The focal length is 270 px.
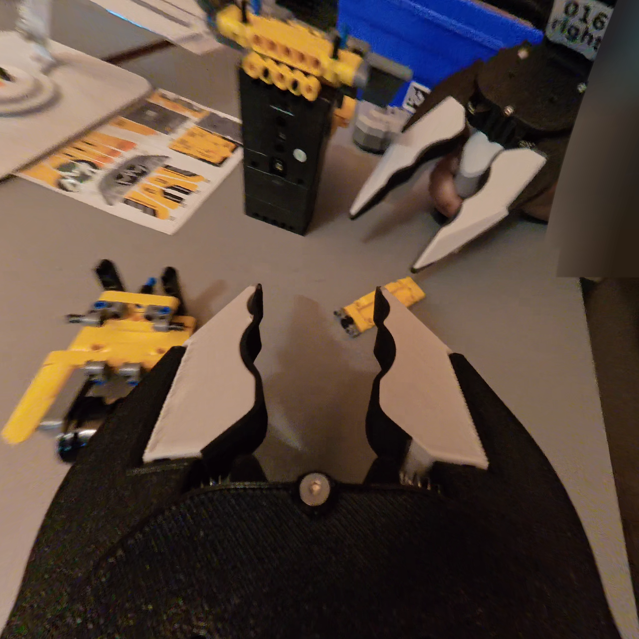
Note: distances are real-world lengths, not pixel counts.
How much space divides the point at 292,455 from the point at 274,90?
0.690ft

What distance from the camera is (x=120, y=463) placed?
60 millimetres

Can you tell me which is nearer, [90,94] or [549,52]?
[549,52]

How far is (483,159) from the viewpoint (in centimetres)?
19.8

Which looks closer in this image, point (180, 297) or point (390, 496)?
point (390, 496)

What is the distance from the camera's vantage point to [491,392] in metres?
0.08

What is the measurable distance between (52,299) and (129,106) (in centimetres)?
23.9

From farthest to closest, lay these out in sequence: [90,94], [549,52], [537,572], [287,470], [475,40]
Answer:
[475,40], [90,94], [549,52], [287,470], [537,572]

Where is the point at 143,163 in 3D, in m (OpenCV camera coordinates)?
(-0.161, -0.142, 0.244)

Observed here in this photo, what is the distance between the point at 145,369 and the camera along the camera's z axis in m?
0.14

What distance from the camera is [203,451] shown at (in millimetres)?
62

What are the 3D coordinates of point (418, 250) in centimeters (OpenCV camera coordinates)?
(9.8, -6.8, 26.6)

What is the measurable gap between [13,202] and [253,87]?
0.647 ft

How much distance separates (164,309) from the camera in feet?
0.50

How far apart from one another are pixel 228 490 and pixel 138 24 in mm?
588

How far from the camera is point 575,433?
20.1 cm

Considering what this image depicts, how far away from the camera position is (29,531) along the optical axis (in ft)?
0.39
